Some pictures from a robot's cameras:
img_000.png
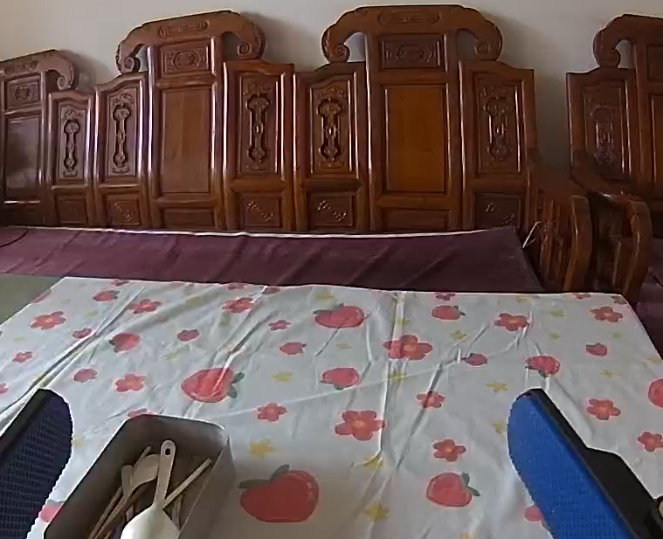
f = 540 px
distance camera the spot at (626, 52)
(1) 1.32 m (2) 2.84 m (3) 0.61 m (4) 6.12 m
(1)
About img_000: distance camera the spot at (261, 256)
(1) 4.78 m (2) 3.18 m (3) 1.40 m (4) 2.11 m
(3)
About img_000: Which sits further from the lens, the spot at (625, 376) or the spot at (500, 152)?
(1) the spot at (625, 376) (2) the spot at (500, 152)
(2)
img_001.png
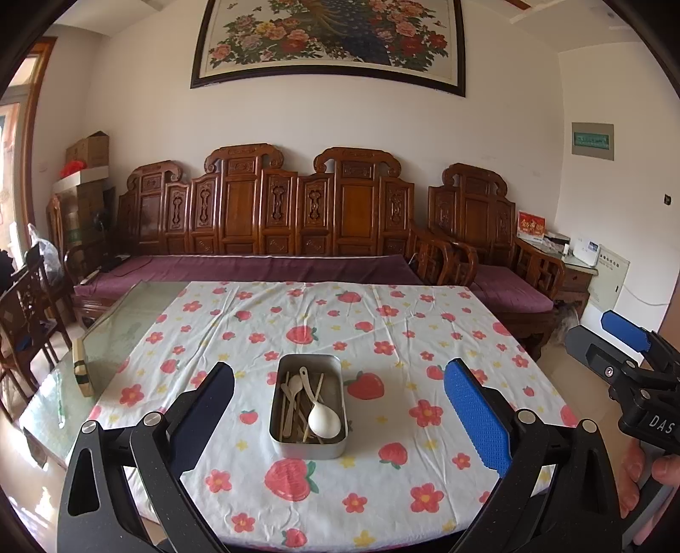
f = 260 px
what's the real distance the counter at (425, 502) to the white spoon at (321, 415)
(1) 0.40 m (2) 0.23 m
(2)
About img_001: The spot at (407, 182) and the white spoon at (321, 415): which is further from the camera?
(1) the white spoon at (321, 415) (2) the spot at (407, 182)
(2)
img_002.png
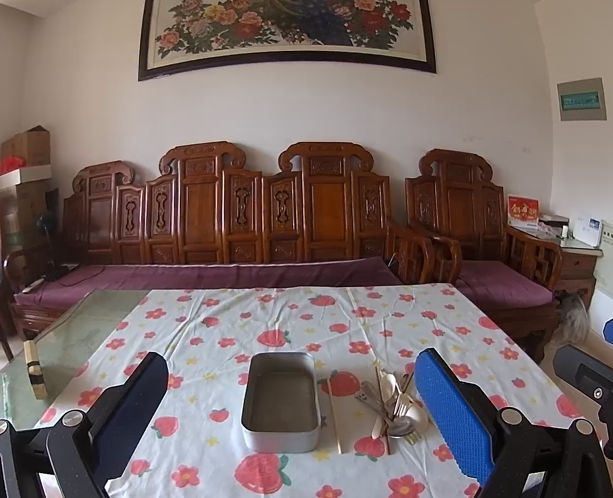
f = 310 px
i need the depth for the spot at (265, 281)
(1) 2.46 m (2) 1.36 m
(2)
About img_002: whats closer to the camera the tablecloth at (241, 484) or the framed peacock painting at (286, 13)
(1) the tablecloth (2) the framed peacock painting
(1)
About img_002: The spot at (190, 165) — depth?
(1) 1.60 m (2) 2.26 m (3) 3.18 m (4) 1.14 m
(1)
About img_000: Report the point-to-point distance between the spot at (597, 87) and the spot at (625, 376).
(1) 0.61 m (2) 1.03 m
(2)
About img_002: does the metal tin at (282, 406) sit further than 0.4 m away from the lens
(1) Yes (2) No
(1)
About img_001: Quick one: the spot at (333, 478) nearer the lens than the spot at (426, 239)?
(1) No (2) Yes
(2)
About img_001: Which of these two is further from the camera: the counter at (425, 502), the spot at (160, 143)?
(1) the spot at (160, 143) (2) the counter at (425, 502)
(1)
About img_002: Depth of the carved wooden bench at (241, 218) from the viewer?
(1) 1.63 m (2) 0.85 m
(1)
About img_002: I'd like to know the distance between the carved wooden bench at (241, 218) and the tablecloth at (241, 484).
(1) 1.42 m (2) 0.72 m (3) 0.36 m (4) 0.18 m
(1)
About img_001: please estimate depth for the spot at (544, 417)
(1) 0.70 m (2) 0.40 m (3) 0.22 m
(2)
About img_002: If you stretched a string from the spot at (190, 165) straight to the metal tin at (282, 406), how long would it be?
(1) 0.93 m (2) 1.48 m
(2)
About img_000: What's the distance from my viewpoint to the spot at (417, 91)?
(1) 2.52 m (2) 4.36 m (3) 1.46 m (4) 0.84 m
(3)
